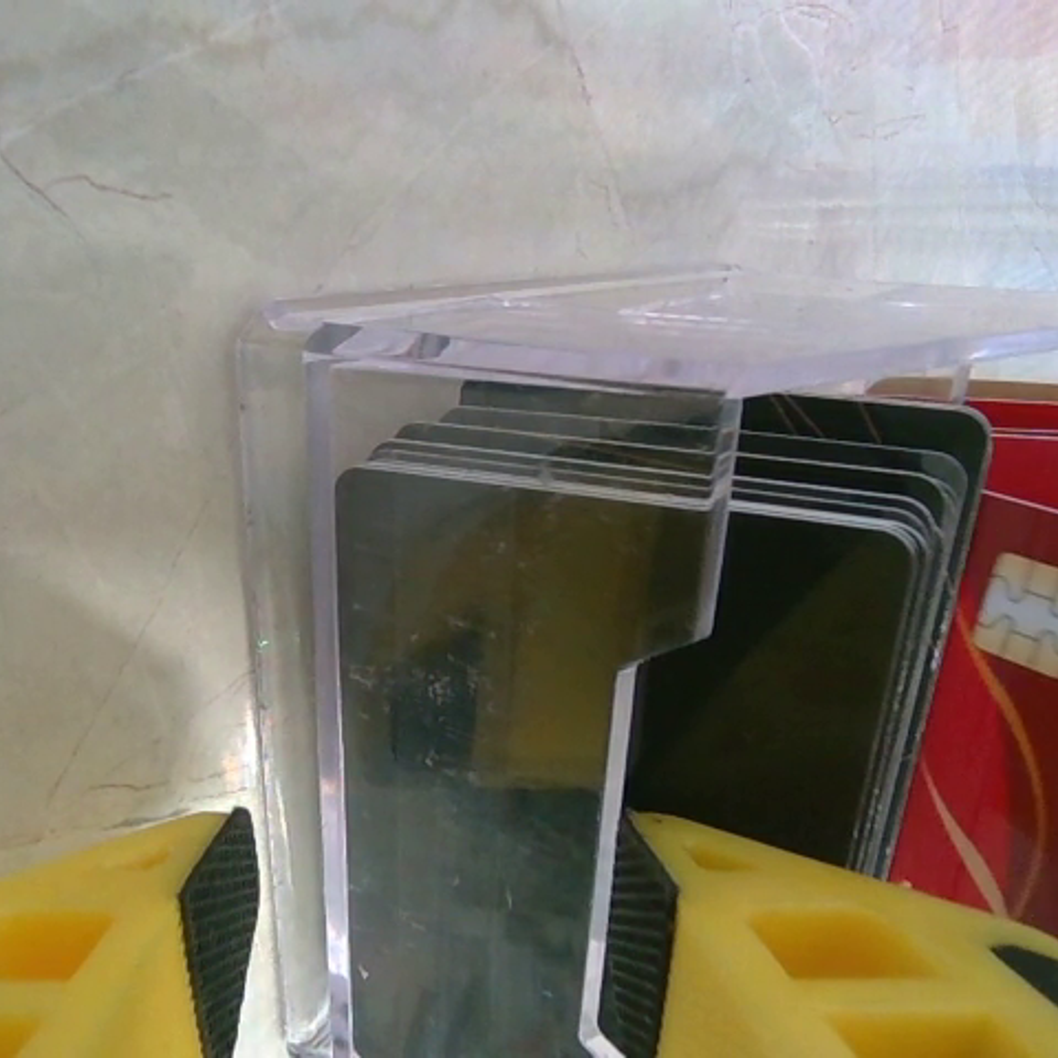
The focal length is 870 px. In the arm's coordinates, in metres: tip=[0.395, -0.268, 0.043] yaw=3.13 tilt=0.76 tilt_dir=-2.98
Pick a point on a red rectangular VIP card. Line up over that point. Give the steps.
Red rectangular VIP card: at (1021, 805)
Where the gripper would land: (390, 833)
Gap right in the image: about 0.053 m
Gap up in the image: about 0.003 m
Image right, in the arm's axes = (cos(yaw), sin(yaw)) = (cos(3.13), sin(3.13)) = (-1.000, 0.012)
Image up, in the arm's axes = (-sin(yaw), cos(yaw)) = (-0.012, -1.000)
Move = gap right * image right + gap up * image up = 0.053 * (-1.000, 0.012) + 0.003 * (-0.012, -1.000) = (-0.053, -0.002) m
Goal = tip + move = (0.395, -0.268) + (-0.053, -0.002) = (0.342, -0.270) m
Length of the move = sqrt((-0.053)^2 + (-0.002)^2) = 0.053 m
Already lined up (within 0.02 m)? 0.053 >= 0.02, so no
